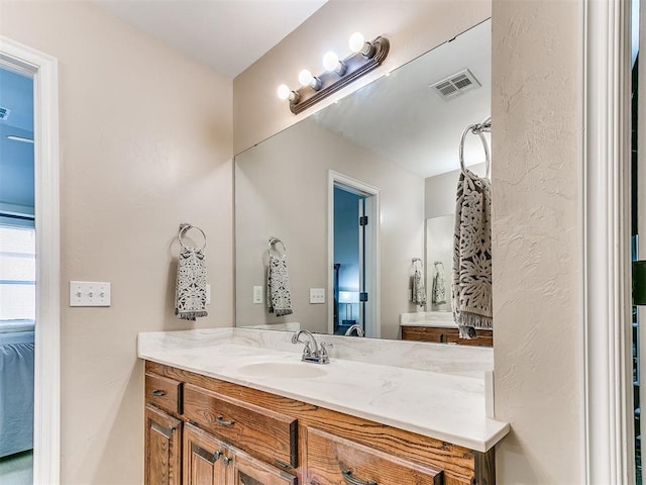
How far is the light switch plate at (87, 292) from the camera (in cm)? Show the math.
Edges: (69, 294), (111, 294)
Actual size: about 19.0 cm
Size in the image = 111 - 69 = 42 px
Focal length: about 380 px
Depth = focal length * actual size / size in the image = 380 * 19.0 / 42 = 171.9 cm
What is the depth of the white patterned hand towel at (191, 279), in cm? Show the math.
Edges: (191, 248), (191, 320)
Actual size: about 37.4 cm
Size in the image = 320 - 248 = 72 px
Depth = focal length * actual size / size in the image = 380 * 37.4 / 72 = 197.4 cm
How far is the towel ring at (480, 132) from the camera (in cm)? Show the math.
Edges: (489, 116), (488, 179)
Actual size: about 20.5 cm
Size in the image = sqrt((489 - 488)^2 + (179 - 116)^2) = 63 px
Depth = focal length * actual size / size in the image = 380 * 20.5 / 63 = 123.7 cm
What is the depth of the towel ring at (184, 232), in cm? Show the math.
Edges: (177, 236), (206, 236)
Actual size: about 15.5 cm
Size in the image = 206 - 177 = 29 px
Depth = focal length * actual size / size in the image = 380 * 15.5 / 29 = 203.1 cm
